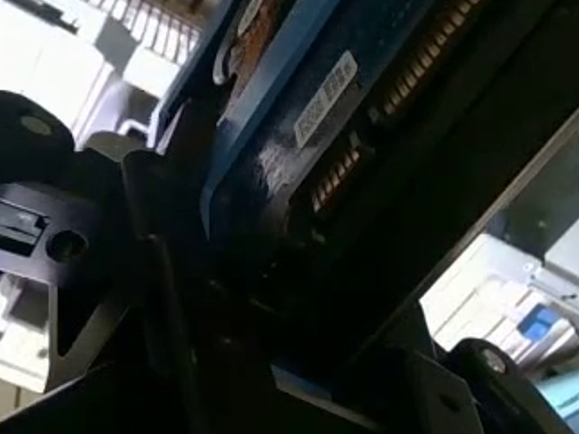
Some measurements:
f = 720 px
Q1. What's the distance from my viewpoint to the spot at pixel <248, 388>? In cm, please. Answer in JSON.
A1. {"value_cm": 8.2}

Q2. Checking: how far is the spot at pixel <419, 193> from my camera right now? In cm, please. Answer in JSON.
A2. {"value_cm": 9.9}

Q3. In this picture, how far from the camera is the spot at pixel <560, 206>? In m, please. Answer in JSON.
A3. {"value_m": 0.374}

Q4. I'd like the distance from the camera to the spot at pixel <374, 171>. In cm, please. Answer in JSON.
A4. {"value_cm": 9.8}

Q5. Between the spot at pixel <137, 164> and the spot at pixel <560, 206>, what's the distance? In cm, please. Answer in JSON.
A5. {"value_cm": 30.2}

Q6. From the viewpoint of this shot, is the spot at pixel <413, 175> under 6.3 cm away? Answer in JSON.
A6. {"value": false}

